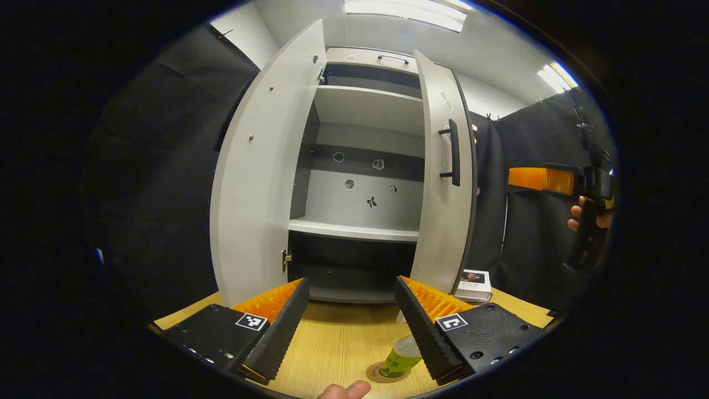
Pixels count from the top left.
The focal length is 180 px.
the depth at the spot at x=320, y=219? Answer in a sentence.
I'd say 0.660 m.

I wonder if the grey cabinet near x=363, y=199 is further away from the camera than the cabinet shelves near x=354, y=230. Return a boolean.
True

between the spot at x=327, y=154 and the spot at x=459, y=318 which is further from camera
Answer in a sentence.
The spot at x=327, y=154, it's more distant.

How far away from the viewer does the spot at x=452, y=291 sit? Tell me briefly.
Looks like 0.425 m.

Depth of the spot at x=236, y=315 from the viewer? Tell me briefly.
0.061 m, roughly.

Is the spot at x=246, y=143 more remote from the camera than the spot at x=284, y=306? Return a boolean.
True

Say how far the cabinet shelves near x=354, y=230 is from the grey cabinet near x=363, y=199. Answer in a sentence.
They're about 0.271 m apart.

